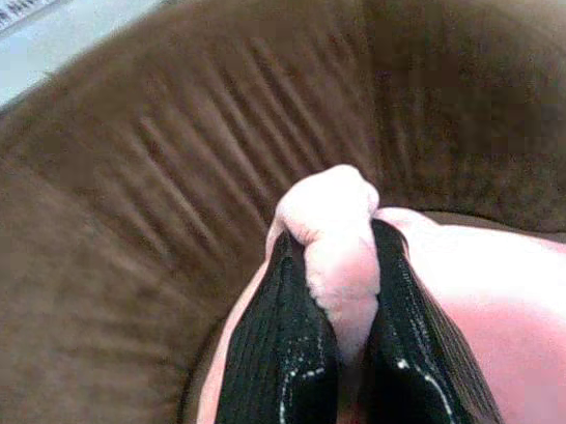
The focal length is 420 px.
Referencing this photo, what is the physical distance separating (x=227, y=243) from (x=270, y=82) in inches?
8.77

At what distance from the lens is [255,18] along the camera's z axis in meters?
0.544

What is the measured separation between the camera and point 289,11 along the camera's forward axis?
543mm

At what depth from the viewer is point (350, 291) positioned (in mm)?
65

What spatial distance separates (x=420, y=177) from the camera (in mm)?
610

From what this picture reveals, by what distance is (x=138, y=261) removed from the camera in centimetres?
53.1

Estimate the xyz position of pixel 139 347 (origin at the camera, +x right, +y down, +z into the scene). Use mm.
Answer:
(-172, 163, 517)

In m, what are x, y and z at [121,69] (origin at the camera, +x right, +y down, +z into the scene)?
(-0.199, -0.175, 0.525)

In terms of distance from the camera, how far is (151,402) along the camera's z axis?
0.514 m

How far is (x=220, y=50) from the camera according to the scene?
21.26 inches

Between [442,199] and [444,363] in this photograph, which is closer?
[444,363]

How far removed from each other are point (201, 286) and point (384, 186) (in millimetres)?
303

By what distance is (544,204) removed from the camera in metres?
0.537

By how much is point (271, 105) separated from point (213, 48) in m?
0.102

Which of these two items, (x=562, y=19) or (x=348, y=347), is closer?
(x=348, y=347)

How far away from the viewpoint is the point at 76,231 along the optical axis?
0.490 metres

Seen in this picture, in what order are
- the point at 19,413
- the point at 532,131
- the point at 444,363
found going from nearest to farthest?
1. the point at 444,363
2. the point at 19,413
3. the point at 532,131

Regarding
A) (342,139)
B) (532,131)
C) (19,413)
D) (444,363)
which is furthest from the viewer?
(342,139)

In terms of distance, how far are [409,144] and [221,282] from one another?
32.6cm

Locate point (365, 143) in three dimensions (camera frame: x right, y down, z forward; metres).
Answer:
(0.115, -0.096, 0.593)

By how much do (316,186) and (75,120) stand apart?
0.503 metres

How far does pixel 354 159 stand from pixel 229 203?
0.186 metres
